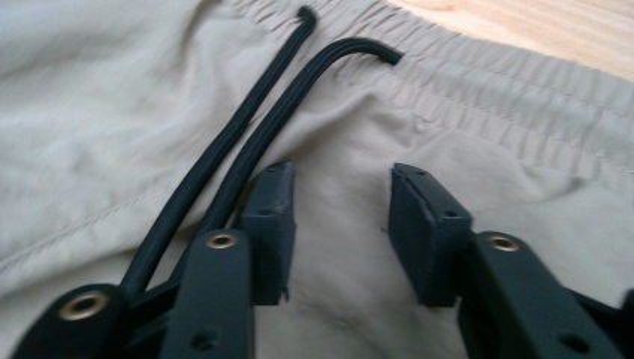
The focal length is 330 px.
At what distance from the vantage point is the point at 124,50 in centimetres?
15.6

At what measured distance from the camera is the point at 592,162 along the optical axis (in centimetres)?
11.1

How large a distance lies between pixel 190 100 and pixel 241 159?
52 millimetres

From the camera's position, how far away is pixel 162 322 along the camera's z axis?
5.8cm

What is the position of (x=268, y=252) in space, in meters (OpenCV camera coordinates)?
(-0.011, 0.017, 0.076)

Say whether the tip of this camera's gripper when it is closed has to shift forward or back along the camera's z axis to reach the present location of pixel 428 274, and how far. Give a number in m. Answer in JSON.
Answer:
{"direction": "back", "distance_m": 0.036}

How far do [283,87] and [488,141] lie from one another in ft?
0.28

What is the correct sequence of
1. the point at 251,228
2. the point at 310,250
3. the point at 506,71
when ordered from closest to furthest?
the point at 251,228, the point at 310,250, the point at 506,71

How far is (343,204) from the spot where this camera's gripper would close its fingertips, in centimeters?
0.3

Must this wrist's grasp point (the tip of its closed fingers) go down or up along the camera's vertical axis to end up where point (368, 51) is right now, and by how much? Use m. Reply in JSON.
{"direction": "up", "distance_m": 0.064}

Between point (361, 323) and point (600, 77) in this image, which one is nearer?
point (361, 323)

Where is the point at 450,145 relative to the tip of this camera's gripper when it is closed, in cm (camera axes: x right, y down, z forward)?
(4.2, -1.9, 1.1)

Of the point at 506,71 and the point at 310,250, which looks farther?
the point at 506,71

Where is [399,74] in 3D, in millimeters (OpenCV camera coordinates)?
(38, -47, 147)

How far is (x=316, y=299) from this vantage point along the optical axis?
0.10m

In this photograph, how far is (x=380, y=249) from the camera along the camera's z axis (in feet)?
0.33

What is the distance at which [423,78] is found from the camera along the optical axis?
14.3 centimetres

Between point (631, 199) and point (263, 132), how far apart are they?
4.69 inches

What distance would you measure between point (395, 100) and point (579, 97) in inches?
2.85

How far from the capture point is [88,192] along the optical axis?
11.6 centimetres

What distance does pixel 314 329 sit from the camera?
0.303 feet

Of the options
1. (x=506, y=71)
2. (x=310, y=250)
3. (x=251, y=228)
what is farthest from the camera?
(x=506, y=71)

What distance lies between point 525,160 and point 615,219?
0.099ft

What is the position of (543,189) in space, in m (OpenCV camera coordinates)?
(0.075, 0.003, 0.106)

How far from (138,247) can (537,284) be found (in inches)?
4.32

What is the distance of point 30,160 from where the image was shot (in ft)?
0.40
